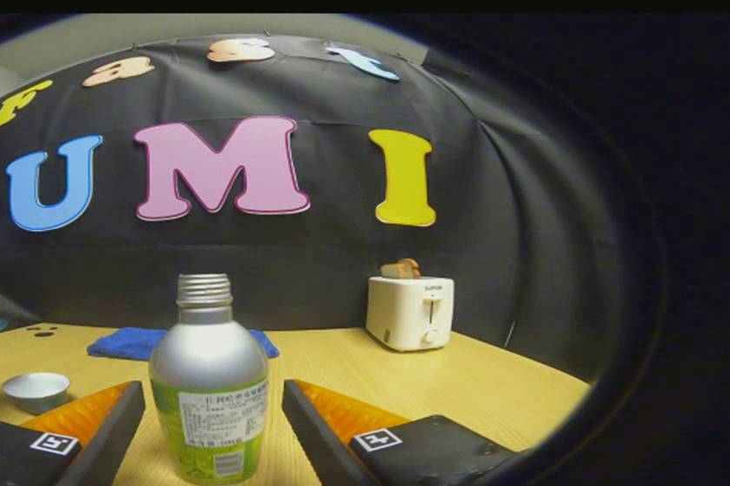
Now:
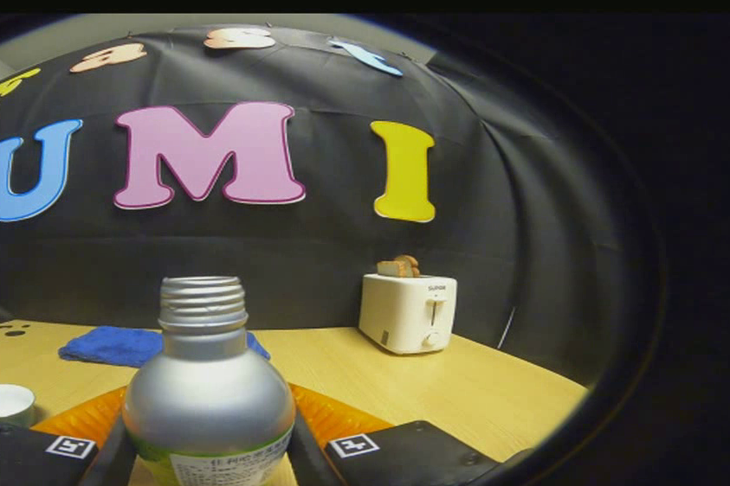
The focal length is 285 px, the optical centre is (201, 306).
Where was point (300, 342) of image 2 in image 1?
[308, 341]
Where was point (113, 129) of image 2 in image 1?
[131, 145]
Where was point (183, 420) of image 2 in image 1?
[183, 368]
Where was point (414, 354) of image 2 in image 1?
[414, 350]
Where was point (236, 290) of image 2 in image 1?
[220, 284]
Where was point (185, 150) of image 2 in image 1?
[199, 165]
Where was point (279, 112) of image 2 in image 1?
[282, 126]
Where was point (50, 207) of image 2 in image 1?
[78, 219]
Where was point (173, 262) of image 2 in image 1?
[190, 267]
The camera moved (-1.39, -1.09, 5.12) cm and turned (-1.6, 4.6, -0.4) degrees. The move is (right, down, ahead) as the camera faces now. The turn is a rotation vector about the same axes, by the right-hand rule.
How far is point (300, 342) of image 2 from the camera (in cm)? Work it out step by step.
Same point in image 1: (308, 341)
Lens distortion: too large to triangulate
Depth ≈ 49.0 cm
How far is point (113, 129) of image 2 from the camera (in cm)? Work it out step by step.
Same point in image 1: (131, 145)
Lens distortion: too large to triangulate
Depth ≈ 49.6 cm
